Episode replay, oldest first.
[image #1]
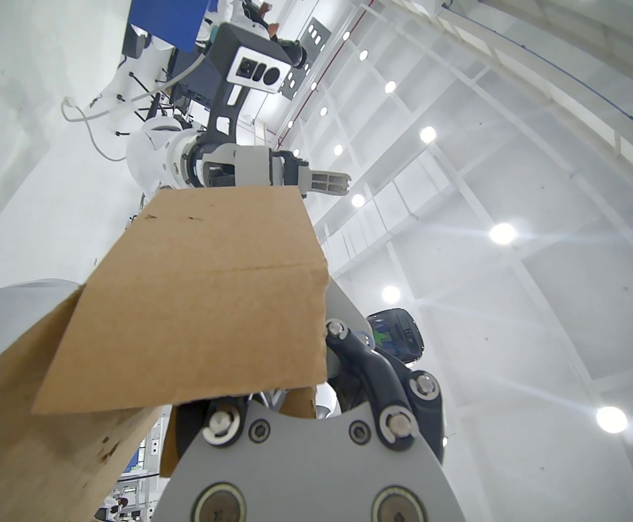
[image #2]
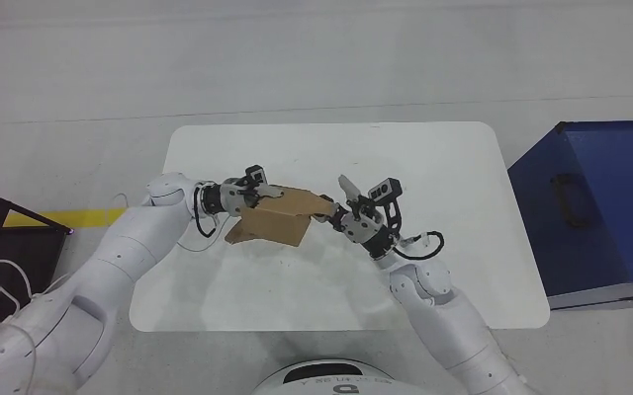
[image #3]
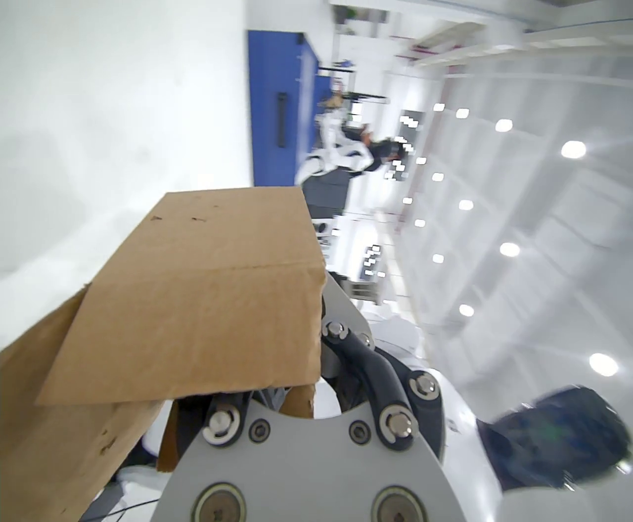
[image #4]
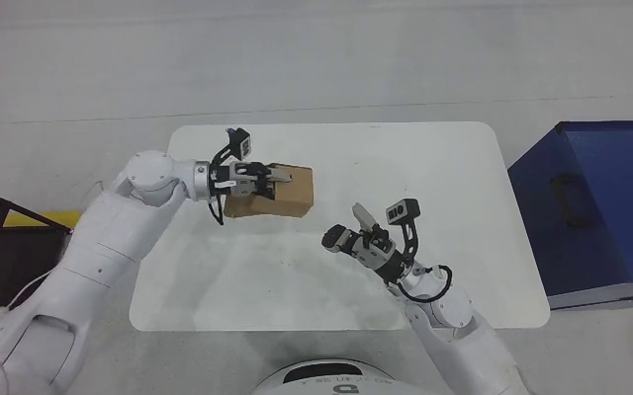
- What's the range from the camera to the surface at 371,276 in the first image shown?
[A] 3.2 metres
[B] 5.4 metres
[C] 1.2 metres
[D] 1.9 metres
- [B] 5.4 metres
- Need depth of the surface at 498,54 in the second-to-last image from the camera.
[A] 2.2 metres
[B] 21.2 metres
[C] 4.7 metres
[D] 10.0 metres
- [C] 4.7 metres
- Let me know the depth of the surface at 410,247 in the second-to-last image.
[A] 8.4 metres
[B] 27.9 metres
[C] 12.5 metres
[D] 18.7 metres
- [A] 8.4 metres
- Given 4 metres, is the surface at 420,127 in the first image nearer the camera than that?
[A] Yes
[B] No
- [B] No
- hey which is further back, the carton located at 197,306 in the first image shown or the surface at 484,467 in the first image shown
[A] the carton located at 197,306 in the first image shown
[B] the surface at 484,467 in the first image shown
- [B] the surface at 484,467 in the first image shown
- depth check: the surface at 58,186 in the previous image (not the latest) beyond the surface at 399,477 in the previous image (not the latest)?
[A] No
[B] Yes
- [B] Yes
